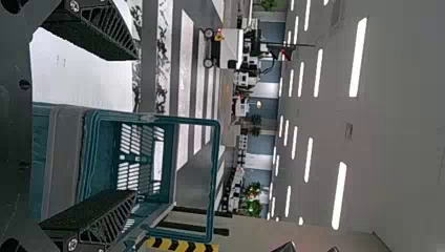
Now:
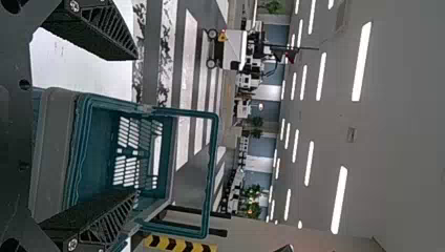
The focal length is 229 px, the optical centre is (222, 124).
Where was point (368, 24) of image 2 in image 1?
[364, 20]
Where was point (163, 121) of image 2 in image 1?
[164, 127]
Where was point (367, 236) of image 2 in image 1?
[368, 231]
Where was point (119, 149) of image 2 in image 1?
[121, 156]
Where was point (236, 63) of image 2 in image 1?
[233, 62]
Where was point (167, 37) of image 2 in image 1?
[163, 38]
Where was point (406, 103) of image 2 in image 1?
[403, 98]
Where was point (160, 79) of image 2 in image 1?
[157, 80]
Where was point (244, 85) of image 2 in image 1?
[241, 83]
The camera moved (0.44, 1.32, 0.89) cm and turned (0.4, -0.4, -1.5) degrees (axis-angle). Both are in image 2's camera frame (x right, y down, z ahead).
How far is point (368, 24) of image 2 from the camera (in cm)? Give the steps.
Match in image 1: (364, 20)
Lens distortion: small
Without the rotation = (364, 20) rotated by (-0.4, 0.4, 1.5) degrees = (368, 25)
Disparity in y = 25 − 24 = 1 px, too small to triangulate
Depth ≈ 357.8 cm
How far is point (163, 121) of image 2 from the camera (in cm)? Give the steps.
Match in image 1: (164, 127)
Lens distortion: small
Without the rotation = (164, 127) rotated by (-0.4, 0.4, 1.5) degrees = (166, 127)
Disparity in y = 127 − 121 = 6 px, too small to triangulate
Depth ≈ 49.3 cm
